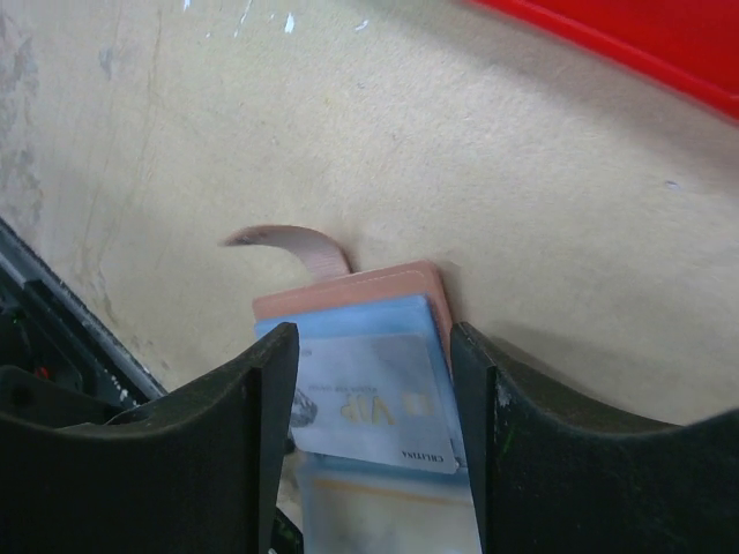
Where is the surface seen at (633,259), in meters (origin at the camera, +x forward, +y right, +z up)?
(0.128, 0.073, 0.007)

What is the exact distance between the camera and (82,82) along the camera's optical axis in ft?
0.932

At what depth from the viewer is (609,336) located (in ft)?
0.445

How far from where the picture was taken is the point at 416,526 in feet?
0.606

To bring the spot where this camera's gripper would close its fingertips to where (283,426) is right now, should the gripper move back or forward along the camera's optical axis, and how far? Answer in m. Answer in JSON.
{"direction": "back", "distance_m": 0.025}

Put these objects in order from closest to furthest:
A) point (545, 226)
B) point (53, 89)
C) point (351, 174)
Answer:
point (545, 226) → point (351, 174) → point (53, 89)

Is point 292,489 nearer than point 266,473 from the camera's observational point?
No

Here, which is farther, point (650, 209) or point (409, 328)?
point (409, 328)

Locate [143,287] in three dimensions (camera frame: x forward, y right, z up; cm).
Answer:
(28.8, -14.9, -0.3)

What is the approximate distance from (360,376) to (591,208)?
102 mm

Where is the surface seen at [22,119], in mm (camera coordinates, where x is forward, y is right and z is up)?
(345, -273, 126)

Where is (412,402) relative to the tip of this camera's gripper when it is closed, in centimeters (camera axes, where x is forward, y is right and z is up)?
(1.6, 1.4, -2.8)

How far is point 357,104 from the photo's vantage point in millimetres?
171

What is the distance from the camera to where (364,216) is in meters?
0.179

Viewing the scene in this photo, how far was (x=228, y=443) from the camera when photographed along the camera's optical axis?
8.0cm

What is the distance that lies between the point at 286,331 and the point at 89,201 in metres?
0.255

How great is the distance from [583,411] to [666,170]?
0.263ft

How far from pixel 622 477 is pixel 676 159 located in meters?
0.101

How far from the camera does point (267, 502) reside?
107mm

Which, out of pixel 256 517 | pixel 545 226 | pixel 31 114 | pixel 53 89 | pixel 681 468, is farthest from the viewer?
pixel 31 114

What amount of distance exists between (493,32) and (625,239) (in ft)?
0.244

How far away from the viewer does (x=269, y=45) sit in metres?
0.191

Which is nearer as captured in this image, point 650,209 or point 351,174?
point 650,209

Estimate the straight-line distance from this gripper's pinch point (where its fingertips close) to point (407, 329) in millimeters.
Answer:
17

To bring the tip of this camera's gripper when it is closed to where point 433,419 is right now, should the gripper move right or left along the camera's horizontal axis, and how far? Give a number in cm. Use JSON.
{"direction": "right", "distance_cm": 2.1}

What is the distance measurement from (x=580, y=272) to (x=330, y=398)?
0.110 metres

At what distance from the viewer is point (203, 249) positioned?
0.243 metres
